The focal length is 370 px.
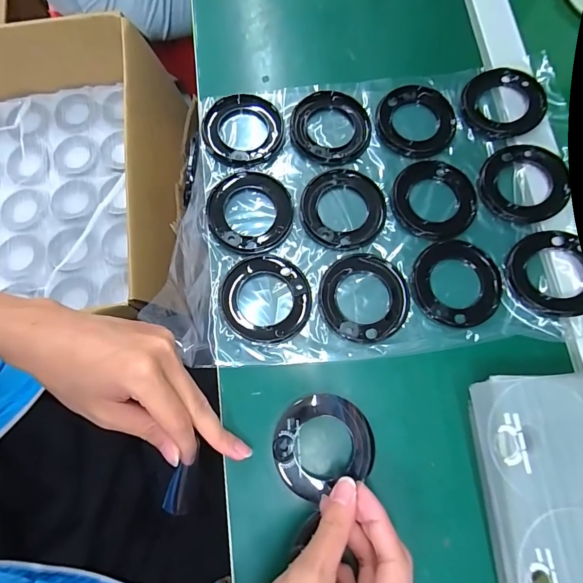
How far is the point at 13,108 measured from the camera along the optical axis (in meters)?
0.654

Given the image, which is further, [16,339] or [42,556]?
[42,556]

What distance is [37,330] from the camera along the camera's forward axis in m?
0.264

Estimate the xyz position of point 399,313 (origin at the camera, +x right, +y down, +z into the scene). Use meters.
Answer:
(0.093, 0.019, 0.317)

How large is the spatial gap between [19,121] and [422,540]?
846mm

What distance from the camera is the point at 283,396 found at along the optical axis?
0.303 metres

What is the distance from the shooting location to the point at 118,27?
566mm

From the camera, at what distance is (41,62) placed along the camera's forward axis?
23.61 inches

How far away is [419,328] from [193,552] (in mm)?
345

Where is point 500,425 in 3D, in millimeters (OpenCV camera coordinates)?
(153, 98, 269)

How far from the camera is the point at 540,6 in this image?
440 mm

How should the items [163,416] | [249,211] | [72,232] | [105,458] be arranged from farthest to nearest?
1. [72,232]
2. [105,458]
3. [249,211]
4. [163,416]

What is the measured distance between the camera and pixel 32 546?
0.341m

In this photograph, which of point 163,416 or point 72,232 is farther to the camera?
point 72,232

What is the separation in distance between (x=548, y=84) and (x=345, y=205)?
24.1 centimetres

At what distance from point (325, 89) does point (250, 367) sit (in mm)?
278

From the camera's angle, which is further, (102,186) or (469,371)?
(102,186)

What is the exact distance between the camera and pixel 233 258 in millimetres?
324

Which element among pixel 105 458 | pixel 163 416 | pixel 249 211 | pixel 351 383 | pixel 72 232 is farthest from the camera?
pixel 72 232

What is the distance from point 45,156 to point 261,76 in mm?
469

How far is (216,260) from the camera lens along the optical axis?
323 mm

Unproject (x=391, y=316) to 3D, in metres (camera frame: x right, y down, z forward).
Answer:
(0.086, 0.021, 0.316)

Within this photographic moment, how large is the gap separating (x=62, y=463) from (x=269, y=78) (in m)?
0.448
